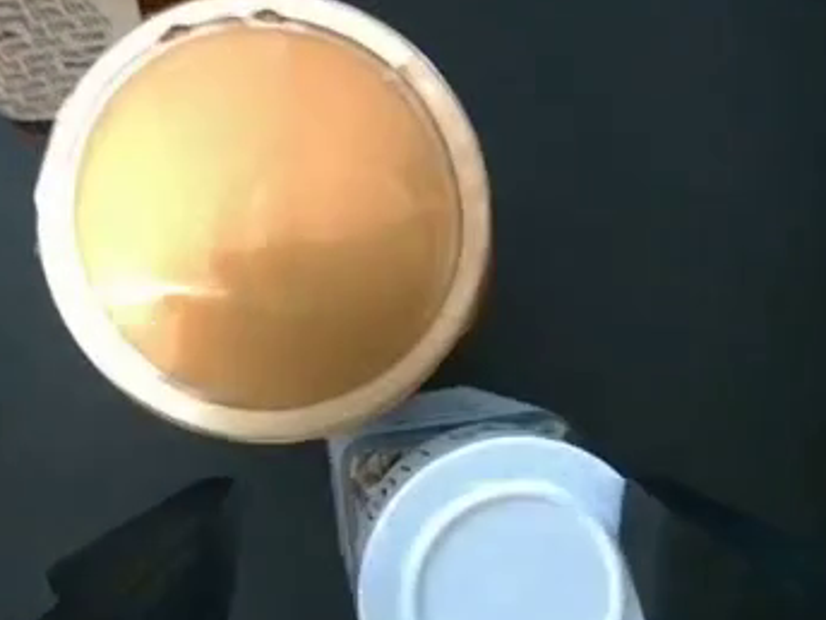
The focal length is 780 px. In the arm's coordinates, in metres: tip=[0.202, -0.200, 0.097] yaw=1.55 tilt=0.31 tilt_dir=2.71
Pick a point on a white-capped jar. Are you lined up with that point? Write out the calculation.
White-capped jar: pixel (500, 577)
Going straight down, the gripper lands at: (421, 515)
Gap right in the image ≈ 0.010 m
Gap up in the image ≈ -0.008 m
Image right, in the arm's axes = (cos(yaw), sin(yaw)) = (cos(1.55), sin(1.55)) = (0.021, 1.000)
Image up, in the arm's axes = (-sin(yaw), cos(yaw)) = (-1.000, 0.021)
Move = gap right × image right + gap up × image up = 0.010 × (0.021, 1.000) + (-0.008) × (-1.000, 0.021) = (0.008, 0.010) m
Target = tip + move = (0.202, -0.200) + (0.008, 0.010) = (0.210, -0.190) m
Length of the move = √(0.008² + 0.010²) = 0.013 m
Lined up (within 0.02 m)? 0.013 < 0.02, so yes
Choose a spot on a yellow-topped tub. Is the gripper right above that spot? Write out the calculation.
Yellow-topped tub: pixel (265, 205)
Going straight down, the gripper lands at: (421, 515)
Gap right in the image ≈ -0.021 m
Gap up in the image ≈ 0.042 m
Image right, in the arm's axes = (cos(yaw), sin(yaw)) = (cos(1.55), sin(1.55)) = (0.021, 1.000)
Image up, in the arm's axes = (-sin(yaw), cos(yaw)) = (-1.000, 0.021)
Move = gap right × image right + gap up × image up = -0.021 × (0.021, 1.000) + 0.042 × (-1.000, 0.021) = (-0.042, -0.020) m
Target = tip + move = (0.202, -0.200) + (-0.042, -0.020) = (0.160, -0.220) m
Length of the move = √((-0.042)² + (-0.020)²) = 0.047 m
Lined up (within 0.02 m)? 0.047 ≥ 0.02, so no
